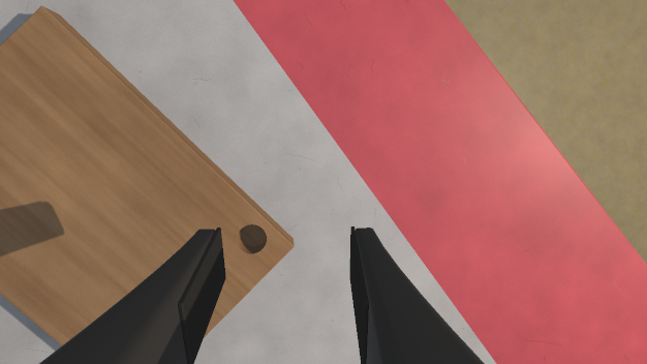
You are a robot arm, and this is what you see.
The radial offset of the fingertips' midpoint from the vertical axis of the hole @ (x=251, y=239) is 0.03 m.
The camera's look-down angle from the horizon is 79°.
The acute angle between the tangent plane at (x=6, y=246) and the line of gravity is 90°.
